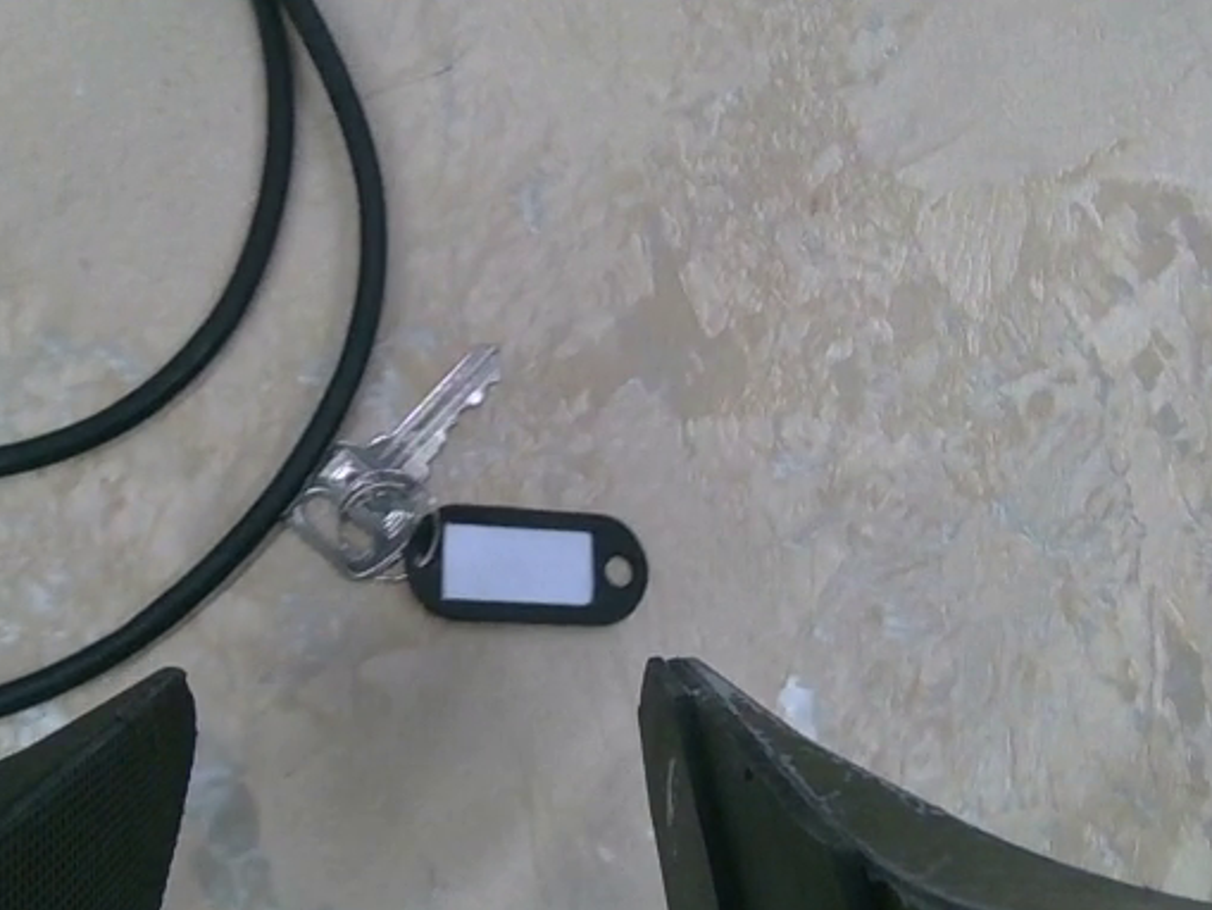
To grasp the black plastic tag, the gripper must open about 0.8 inches.
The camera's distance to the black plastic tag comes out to 7.6 inches.
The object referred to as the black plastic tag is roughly 1.9 inches long.
